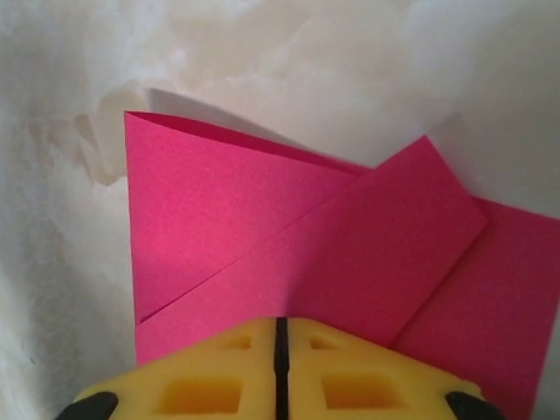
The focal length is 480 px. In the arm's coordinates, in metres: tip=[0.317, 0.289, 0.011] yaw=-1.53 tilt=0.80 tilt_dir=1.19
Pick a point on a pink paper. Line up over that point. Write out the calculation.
Pink paper: pixel (362, 261)
Where the gripper would land: (293, 336)
Offset right in the picture ≈ 0.017 m
Offset up in the picture ≈ 0.020 m
Picture right, in the arm's axes = (cos(yaw), sin(yaw)) = (cos(-1.53), sin(-1.53)) = (0.041, -0.999)
Picture up, in the arm's axes = (-sin(yaw), cos(yaw)) = (0.999, 0.041)
Move = offset right · picture right + offset up · picture up = 0.017 · (0.041, -0.999) + 0.020 · (0.999, 0.041) = (0.021, -0.016) m
Goal = tip + move = (0.317, 0.289) + (0.021, -0.016) = (0.338, 0.273) m
Distance to move = √(0.021² + (-0.016)²) = 0.026 m
Lined up before the move (within 0.02 m)? 0.026 ≥ 0.02, so no
